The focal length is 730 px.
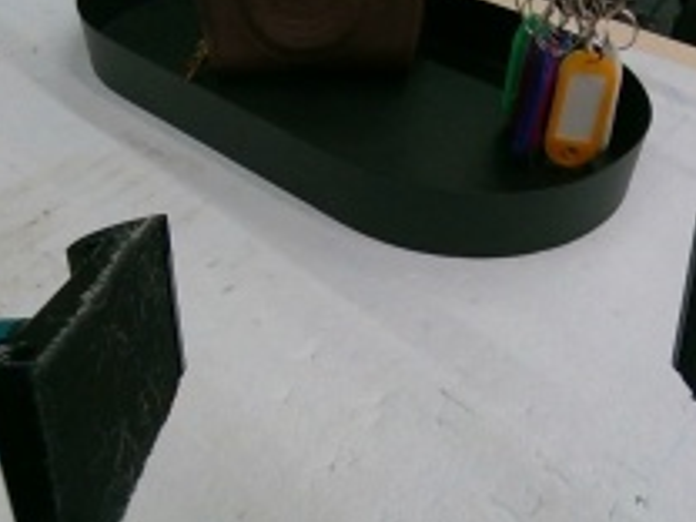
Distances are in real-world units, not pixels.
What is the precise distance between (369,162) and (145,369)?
0.742 ft

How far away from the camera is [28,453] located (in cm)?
7.3

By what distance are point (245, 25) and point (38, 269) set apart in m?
0.156

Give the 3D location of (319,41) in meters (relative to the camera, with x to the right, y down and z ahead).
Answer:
(-0.013, -0.103, 0.351)

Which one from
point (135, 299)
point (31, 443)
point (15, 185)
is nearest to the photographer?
point (31, 443)

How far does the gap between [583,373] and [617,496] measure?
45 mm

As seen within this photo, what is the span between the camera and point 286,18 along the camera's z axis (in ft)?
1.137

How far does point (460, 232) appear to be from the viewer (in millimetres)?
261

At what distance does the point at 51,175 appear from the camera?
12.03 inches

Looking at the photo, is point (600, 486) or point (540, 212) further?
point (540, 212)

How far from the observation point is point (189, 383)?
224mm

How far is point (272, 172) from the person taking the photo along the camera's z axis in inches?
11.69

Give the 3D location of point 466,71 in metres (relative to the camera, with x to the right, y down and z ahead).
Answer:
(0.061, -0.097, 0.377)

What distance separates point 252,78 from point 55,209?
0.415ft

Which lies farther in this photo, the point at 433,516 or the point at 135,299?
the point at 433,516

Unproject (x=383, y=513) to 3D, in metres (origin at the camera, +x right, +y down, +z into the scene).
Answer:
(0.009, 0.068, 0.191)

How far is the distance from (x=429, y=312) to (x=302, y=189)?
0.077 m

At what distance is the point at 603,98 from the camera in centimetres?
29.1

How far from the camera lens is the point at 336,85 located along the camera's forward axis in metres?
0.366

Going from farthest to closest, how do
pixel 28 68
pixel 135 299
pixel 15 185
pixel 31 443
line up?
pixel 28 68
pixel 15 185
pixel 135 299
pixel 31 443

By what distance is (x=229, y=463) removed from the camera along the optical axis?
20.2 centimetres

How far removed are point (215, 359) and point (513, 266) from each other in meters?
0.113

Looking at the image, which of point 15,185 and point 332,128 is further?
point 332,128
